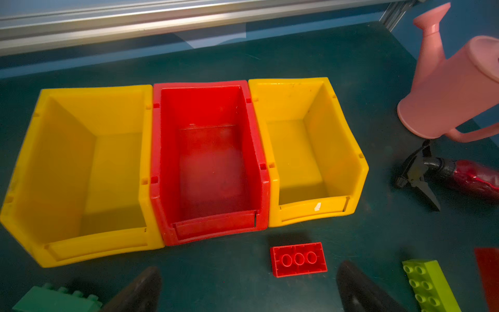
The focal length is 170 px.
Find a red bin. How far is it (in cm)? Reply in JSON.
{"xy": [167, 135], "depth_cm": 21.3}
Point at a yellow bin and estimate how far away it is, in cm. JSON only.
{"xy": [332, 140], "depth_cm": 24.1}
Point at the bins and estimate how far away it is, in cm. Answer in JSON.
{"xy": [199, 87], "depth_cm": 23.0}
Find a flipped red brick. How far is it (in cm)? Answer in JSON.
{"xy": [298, 259], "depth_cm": 21.8}
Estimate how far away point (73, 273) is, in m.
0.201
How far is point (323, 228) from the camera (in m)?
0.251
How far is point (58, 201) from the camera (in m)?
0.193
